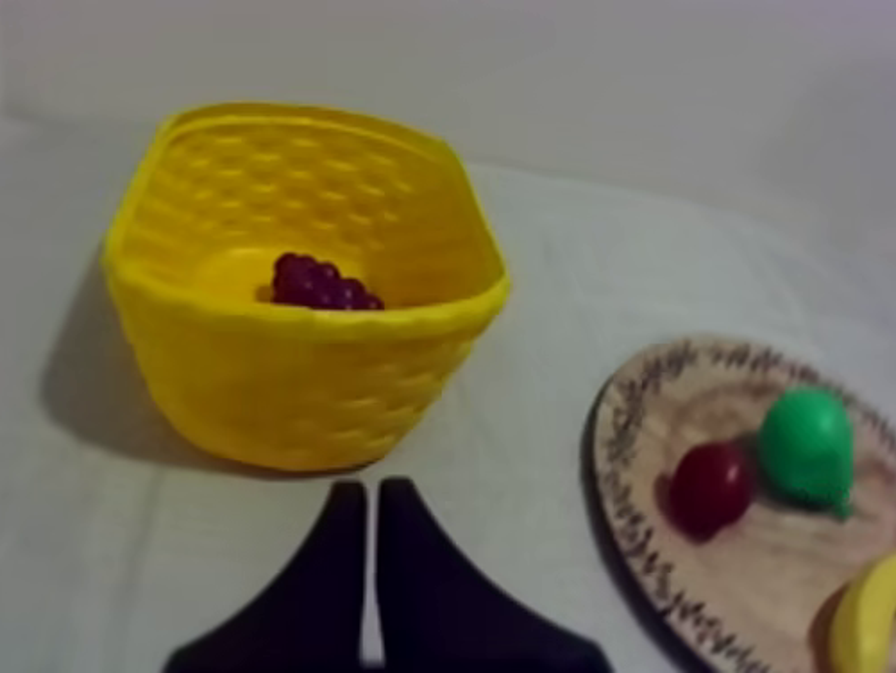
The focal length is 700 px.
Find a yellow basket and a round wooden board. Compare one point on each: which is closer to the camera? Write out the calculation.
Yellow basket: at (294, 383), depth: about 29.7 cm
Round wooden board: at (775, 571), depth: about 33.8 cm
Compare the depths: 29.7 < 33.8
Closer: yellow basket
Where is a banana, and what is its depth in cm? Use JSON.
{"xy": [882, 605], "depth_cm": 28.1}
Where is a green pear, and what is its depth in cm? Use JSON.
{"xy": [807, 446], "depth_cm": 36.1}
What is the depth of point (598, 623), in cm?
30.9
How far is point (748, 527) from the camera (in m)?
0.36
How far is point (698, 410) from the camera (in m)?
0.44
